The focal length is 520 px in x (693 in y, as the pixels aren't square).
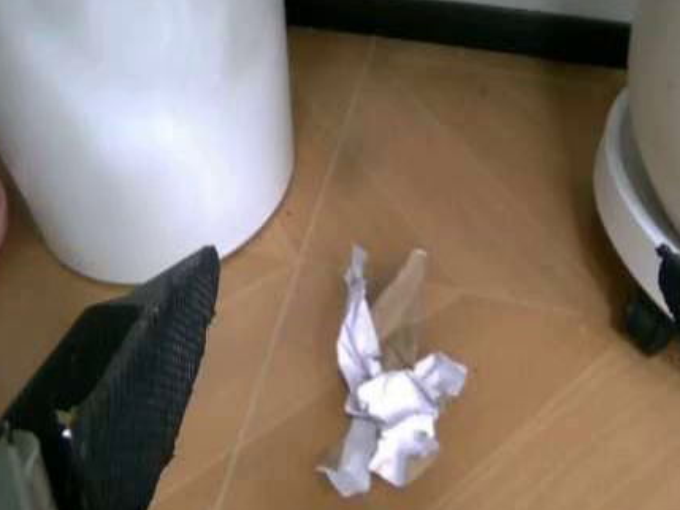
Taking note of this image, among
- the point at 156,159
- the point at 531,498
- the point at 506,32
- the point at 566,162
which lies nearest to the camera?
the point at 531,498

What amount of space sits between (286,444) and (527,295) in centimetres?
29.9

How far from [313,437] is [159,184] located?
255 millimetres

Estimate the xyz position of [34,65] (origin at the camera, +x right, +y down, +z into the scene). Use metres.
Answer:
(-0.269, -0.125, 0.475)

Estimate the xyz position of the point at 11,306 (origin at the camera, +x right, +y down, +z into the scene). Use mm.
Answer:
(-379, 45, 627)

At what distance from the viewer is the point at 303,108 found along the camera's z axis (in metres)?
0.818

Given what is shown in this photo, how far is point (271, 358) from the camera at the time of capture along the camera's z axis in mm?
564

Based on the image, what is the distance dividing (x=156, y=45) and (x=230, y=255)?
8.84 inches

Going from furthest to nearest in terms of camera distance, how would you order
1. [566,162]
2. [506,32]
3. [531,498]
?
[506,32]
[566,162]
[531,498]

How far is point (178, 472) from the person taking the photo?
1.638 ft

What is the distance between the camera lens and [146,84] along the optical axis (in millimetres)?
495

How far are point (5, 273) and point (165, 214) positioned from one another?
23.6 cm

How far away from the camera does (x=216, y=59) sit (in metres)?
0.520

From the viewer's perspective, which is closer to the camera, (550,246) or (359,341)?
(359,341)

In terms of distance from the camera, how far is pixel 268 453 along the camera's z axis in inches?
19.84

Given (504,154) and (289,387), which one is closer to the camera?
(289,387)

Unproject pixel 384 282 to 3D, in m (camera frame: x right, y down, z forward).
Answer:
(0.054, 0.025, 0.610)

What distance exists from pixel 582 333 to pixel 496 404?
0.126 meters

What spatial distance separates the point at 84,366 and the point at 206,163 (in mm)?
505

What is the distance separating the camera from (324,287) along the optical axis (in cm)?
61.3

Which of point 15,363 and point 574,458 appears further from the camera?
point 15,363

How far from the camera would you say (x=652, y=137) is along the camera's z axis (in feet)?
1.565

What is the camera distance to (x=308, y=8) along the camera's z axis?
93.9 centimetres
